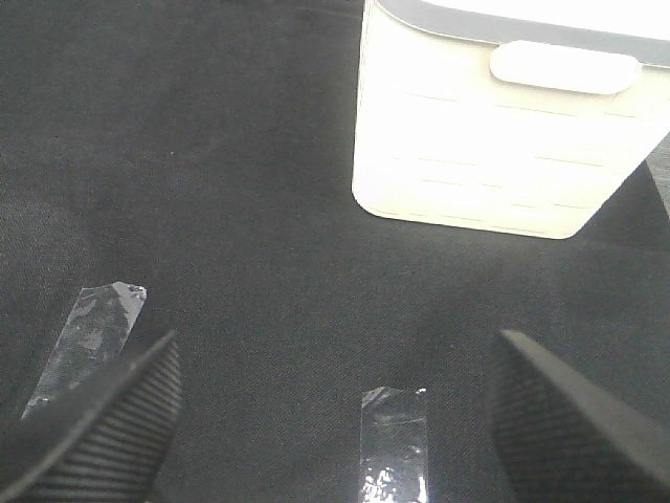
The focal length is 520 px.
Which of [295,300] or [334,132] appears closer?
[295,300]

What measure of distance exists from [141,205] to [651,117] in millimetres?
388

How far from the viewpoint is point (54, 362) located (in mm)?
355

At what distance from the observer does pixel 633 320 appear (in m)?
0.43

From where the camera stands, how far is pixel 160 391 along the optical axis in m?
0.11

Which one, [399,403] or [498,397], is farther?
[399,403]

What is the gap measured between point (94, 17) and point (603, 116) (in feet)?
1.79

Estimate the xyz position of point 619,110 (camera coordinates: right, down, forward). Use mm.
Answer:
(186, -81, 347)

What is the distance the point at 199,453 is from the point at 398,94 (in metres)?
0.27

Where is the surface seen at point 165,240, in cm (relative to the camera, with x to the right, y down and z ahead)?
(-13.7, 0.6, 42.6)

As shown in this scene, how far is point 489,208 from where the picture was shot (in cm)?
44.4

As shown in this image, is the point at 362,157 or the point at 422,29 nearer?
the point at 422,29

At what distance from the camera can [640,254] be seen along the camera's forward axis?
470 mm

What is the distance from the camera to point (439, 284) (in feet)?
1.40

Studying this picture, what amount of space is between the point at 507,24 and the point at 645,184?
31.3 centimetres

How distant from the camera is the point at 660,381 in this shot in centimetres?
39.4

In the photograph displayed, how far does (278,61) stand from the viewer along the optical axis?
590mm

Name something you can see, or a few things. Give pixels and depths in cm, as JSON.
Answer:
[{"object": "white bin", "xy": [492, 136], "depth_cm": 37.6}]
